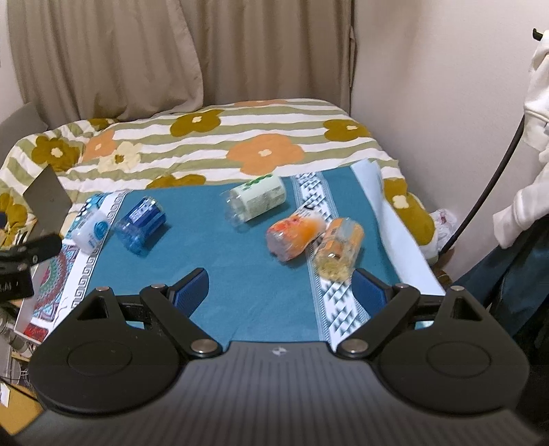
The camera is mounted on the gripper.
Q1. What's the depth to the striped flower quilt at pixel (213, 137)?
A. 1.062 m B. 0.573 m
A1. A. 1.062 m

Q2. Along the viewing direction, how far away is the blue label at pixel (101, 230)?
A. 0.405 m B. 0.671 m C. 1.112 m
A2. A. 0.405 m

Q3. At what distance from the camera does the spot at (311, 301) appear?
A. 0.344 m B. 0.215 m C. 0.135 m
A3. A. 0.344 m

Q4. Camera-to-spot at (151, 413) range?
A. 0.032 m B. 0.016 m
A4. A. 0.032 m

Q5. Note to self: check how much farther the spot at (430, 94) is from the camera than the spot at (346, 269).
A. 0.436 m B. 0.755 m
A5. A. 0.436 m

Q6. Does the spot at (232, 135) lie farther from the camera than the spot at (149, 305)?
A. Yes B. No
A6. A. Yes

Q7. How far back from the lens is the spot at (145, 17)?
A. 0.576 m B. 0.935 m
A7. B. 0.935 m

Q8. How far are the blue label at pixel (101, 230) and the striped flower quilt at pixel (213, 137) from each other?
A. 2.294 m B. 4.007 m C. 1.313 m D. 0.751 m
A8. D. 0.751 m

